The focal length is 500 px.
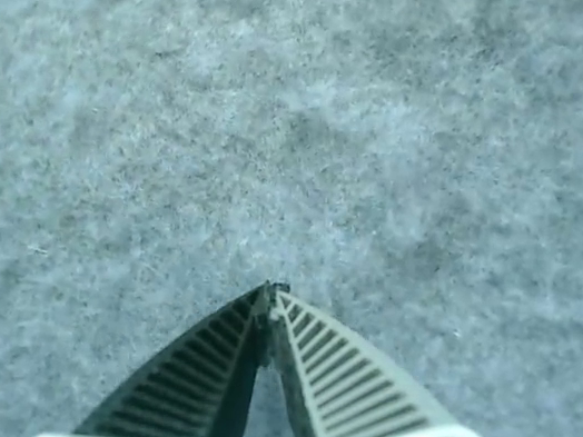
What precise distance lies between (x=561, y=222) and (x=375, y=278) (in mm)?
51

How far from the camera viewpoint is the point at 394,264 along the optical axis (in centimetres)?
13.7

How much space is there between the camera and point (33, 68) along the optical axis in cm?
15.4

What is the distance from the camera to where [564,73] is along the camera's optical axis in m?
0.14

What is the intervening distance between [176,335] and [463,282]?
3.17 inches

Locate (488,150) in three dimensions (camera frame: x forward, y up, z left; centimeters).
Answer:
(13.8, 1.9, -5.4)

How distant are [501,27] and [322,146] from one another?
0.06 metres

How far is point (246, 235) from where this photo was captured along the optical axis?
0.467ft

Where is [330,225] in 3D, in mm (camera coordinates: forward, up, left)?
(140, -2, -11)

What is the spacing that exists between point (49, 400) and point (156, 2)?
0.397ft

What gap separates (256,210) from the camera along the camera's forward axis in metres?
0.14

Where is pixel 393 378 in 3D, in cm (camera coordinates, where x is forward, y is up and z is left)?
(9.2, -2.9, -1.9)

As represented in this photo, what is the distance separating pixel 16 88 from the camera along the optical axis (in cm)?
15.4

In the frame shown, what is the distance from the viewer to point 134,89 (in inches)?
5.92

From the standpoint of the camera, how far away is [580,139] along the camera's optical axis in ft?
0.45

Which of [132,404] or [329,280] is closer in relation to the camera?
[132,404]

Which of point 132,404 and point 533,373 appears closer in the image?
point 132,404

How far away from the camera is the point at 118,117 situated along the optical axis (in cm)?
15.0

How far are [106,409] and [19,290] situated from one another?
0.08 m

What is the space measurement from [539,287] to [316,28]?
9.5cm
